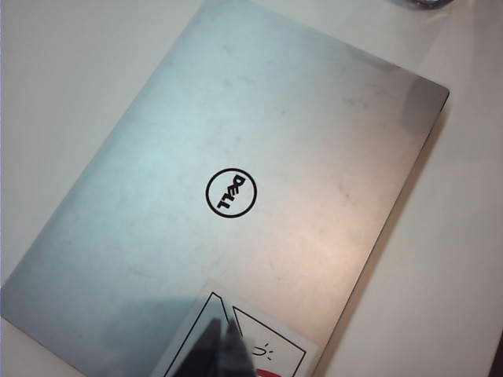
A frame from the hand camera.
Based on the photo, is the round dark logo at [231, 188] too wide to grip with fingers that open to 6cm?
no

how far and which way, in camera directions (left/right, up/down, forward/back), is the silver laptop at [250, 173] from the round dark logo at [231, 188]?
right: 1.5cm / up: 1.2cm / forward: 0.3cm

